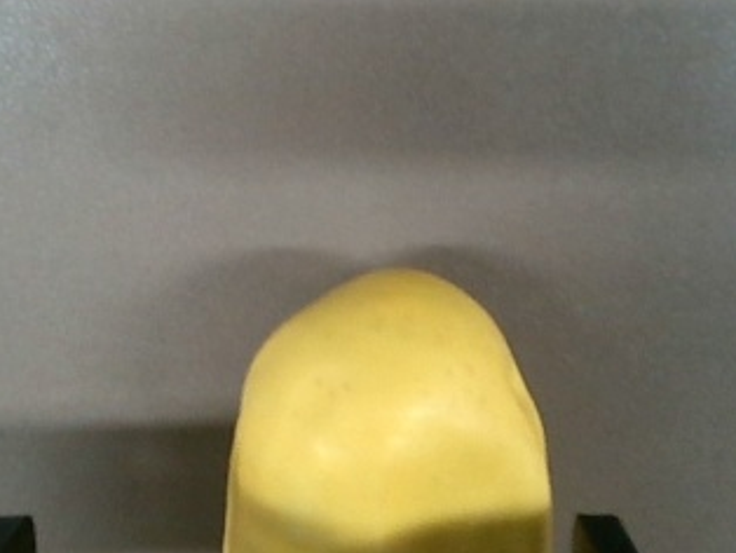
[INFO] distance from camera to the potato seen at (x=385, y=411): 12.1 cm
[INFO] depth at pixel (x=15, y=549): 14.6 cm
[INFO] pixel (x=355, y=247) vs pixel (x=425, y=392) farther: pixel (x=355, y=247)
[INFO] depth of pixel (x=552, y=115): 16.1 cm
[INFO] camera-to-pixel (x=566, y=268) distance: 16.8 cm
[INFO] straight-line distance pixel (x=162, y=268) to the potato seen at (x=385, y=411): 6.2 cm
